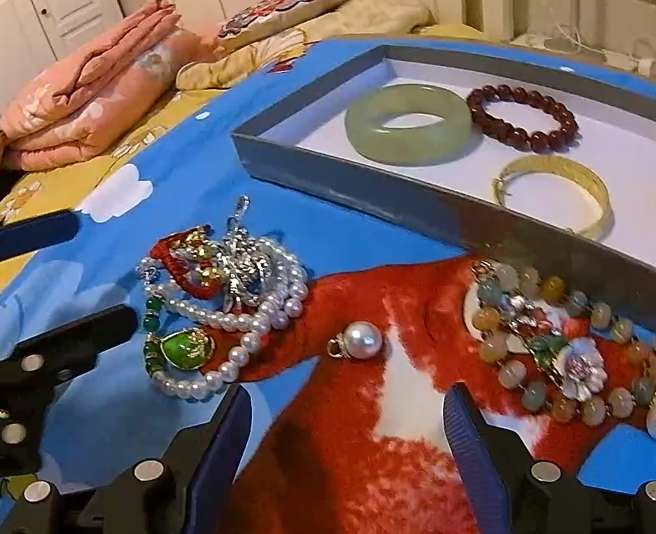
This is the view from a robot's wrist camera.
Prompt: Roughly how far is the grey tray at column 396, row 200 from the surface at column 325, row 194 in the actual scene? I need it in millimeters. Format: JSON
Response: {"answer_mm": 47}

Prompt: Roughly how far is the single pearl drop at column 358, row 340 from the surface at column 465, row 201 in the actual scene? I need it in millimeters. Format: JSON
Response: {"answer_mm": 68}

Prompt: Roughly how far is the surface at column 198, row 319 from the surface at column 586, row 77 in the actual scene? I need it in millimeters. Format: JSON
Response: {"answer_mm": 284}

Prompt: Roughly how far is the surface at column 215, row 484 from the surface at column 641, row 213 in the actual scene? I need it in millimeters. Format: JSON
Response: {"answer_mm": 219}

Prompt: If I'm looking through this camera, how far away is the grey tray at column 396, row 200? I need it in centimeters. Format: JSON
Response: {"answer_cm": 17.8}

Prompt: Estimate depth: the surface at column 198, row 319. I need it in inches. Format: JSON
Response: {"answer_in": 6.9}

